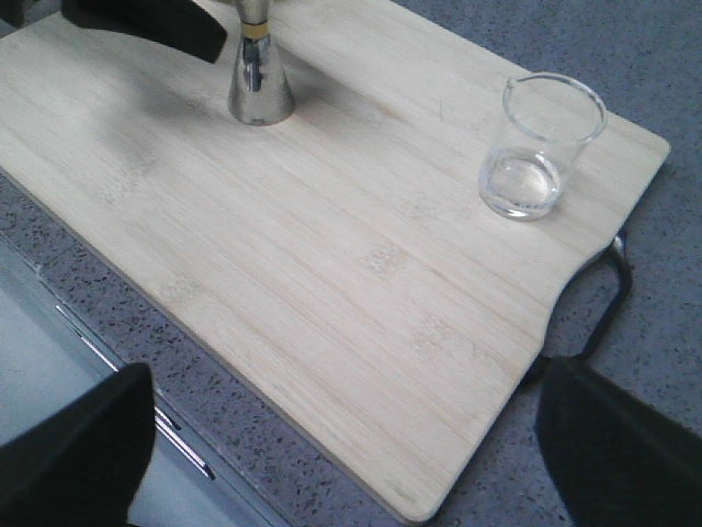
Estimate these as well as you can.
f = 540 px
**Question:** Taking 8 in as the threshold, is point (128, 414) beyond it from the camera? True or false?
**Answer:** false

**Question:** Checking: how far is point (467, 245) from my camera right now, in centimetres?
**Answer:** It's about 28.1 cm away.

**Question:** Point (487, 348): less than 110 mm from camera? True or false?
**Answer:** false

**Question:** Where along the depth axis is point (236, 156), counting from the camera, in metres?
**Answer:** Around 0.304 m.

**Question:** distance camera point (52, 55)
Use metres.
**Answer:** I'd estimate 0.341 m.

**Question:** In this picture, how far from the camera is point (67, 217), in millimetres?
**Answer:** The depth is 276 mm.

